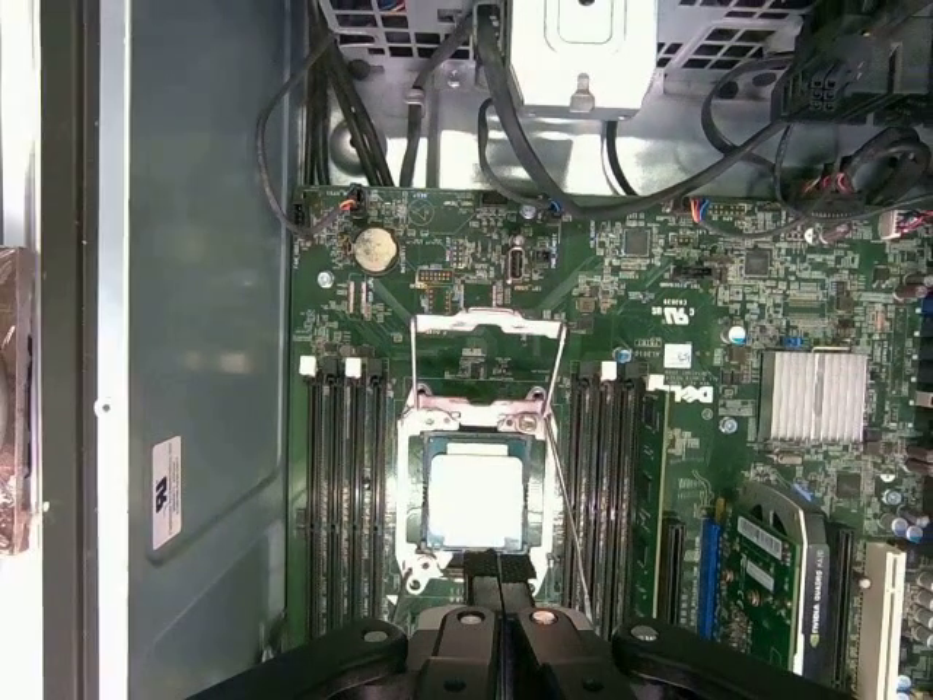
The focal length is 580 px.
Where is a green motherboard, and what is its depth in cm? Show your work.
Pixel: (672, 309)
Opposite edges: (288, 416), (907, 439)
Apparent size = √((907 - 288)² + (439 - 416)²) = 619 px
Actual size ≈ 30.7 cm
Depth = focal length × actual size / apparent size = 580 × 30.7 / 619 = 28.8 cm
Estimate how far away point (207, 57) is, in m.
0.187
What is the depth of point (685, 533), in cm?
28.5
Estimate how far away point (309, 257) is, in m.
0.278
